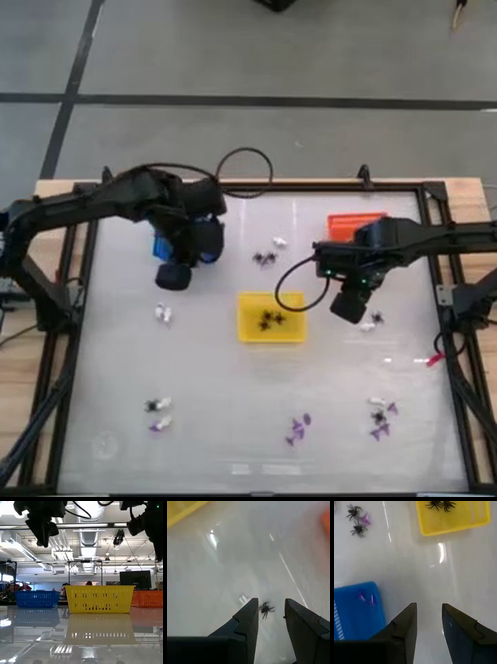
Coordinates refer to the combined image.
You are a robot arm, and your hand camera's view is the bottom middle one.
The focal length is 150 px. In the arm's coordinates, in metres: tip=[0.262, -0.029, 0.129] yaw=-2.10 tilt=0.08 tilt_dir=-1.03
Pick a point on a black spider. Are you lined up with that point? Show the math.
Black spider: pixel (265, 609)
Going straight down, the gripper lands at: (264, 569)
Offset right in the image ≈ 0.002 m
Offset up in the image ≈ -0.074 m
Image right, in the arm's axes = (cos(yaw), sin(yaw)) = (cos(-2.10), sin(-2.10)) = (-0.505, -0.863)
Image up, in the arm's axes = (-sin(yaw), cos(yaw)) = (0.863, -0.505)
Move = offset right · image right + offset up · image up = 0.002 · (-0.505, -0.863) + (-0.074) · (0.863, -0.505) = (-0.065, 0.036) m
Target = tip + move = (0.262, -0.029) + (-0.065, 0.036) = (0.197, 0.007) m
Length of the move = √((-0.065)² + 0.036²) = 0.074 m
Lined up (within 0.02 m)? 0.074 ≥ 0.02, so no
